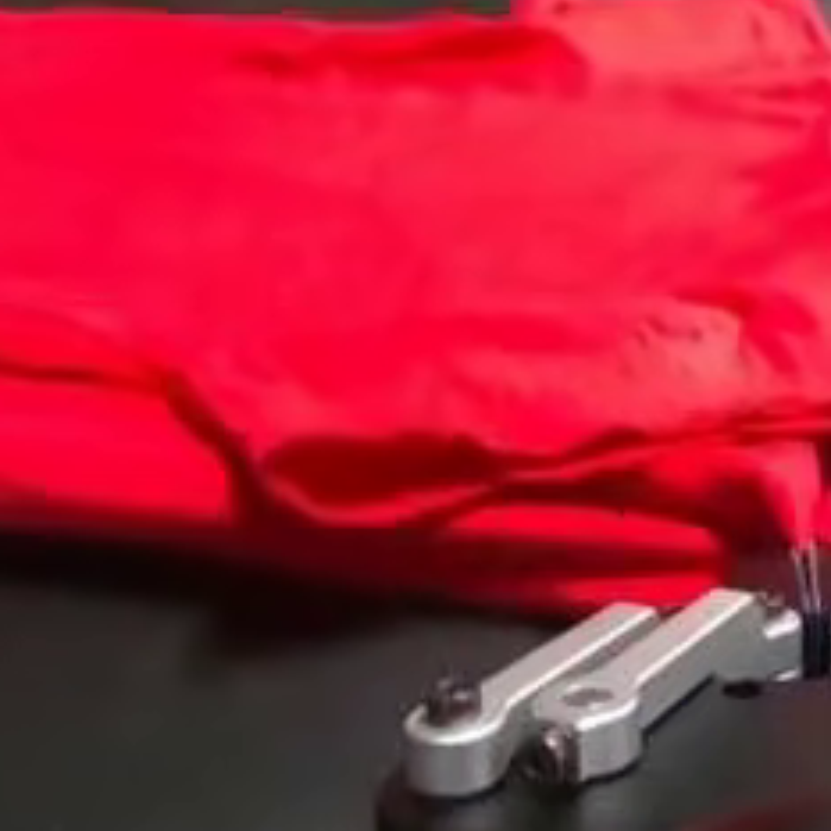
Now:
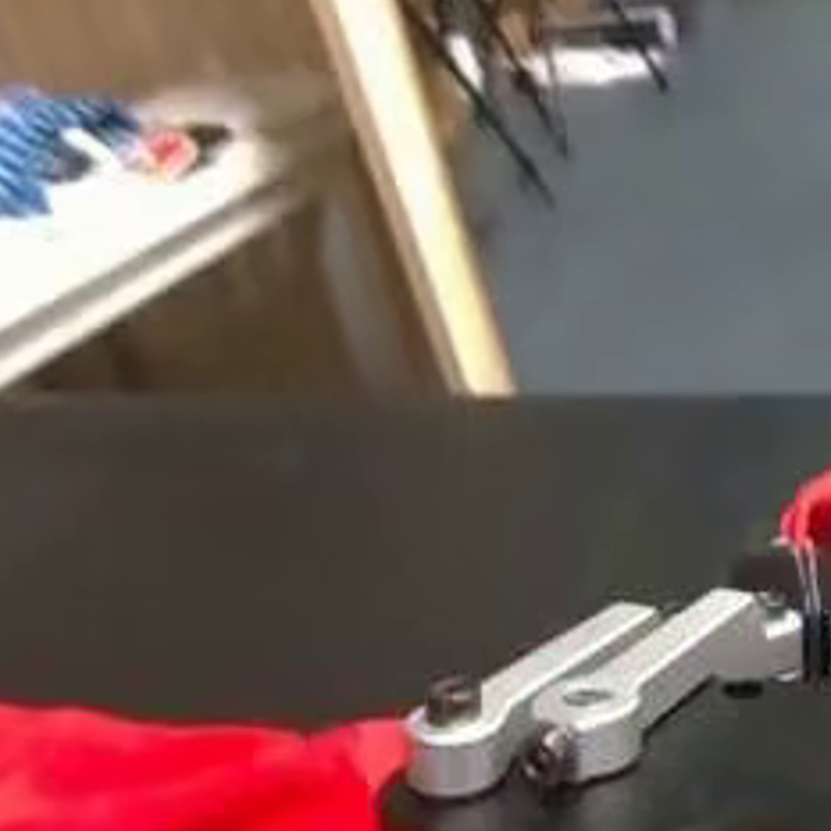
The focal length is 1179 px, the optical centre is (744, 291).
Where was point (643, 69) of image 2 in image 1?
out of view
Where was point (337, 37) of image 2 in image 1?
out of view
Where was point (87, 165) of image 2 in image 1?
out of view
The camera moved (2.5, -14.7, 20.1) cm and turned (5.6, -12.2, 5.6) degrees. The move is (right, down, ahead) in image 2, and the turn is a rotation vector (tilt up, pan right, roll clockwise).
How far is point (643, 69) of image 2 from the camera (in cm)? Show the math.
In image 1: out of view, so can't triangulate
Estimated depth ~ 466.1 cm
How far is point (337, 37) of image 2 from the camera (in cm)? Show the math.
In image 1: out of view, so can't triangulate
Estimated depth ~ 92.8 cm
